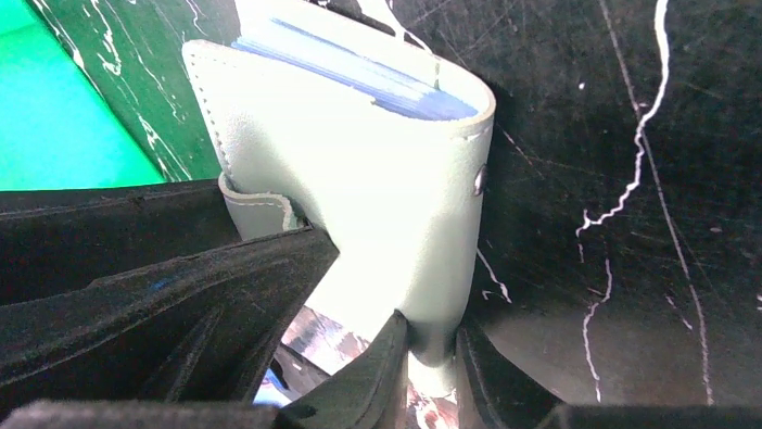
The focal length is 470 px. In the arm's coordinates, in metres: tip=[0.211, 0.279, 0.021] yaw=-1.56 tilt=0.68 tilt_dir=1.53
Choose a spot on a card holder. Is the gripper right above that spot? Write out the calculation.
Card holder: pixel (348, 171)
Where the gripper would land: (437, 294)
Offset right in the image ≈ -0.009 m
Offset up in the image ≈ 0.057 m
Image right, in the arm's axes = (cos(yaw), sin(yaw)) = (cos(-1.56), sin(-1.56)) = (0.011, -1.000)
Image up, in the arm's axes = (-sin(yaw), cos(yaw)) = (1.000, 0.011)
Move = offset right · image right + offset up · image up = -0.009 · (0.011, -1.000) + 0.057 · (1.000, 0.011) = (0.057, 0.010) m
Goal = tip + move = (0.211, 0.279) + (0.057, 0.010) = (0.268, 0.289) m
Distance to move = √(0.057² + 0.010²) = 0.058 m
Lined up (within 0.02 m)? 0.058 ≥ 0.02, so no
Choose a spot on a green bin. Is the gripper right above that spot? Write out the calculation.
Green bin: pixel (45, 116)
Where the gripper would land: (437, 294)
Offset right in the image ≈ -0.226 m
Offset up in the image ≈ -0.006 m, ignoring height (the point only appears above the landing spot because of the viewpoint)
Image right, in the arm's axes = (cos(yaw), sin(yaw)) = (cos(-1.56), sin(-1.56)) = (0.011, -1.000)
Image up, in the arm's axes = (-sin(yaw), cos(yaw)) = (1.000, 0.011)
Move = offset right · image right + offset up · image up = -0.226 · (0.011, -1.000) + (-0.006) · (1.000, 0.011) = (-0.008, 0.226) m
Goal = tip + move = (0.211, 0.279) + (-0.008, 0.226) = (0.203, 0.505) m
Distance to move = √((-0.008)² + 0.226²) = 0.226 m
Lined up (within 0.02 m)? 0.226 ≥ 0.02, so no
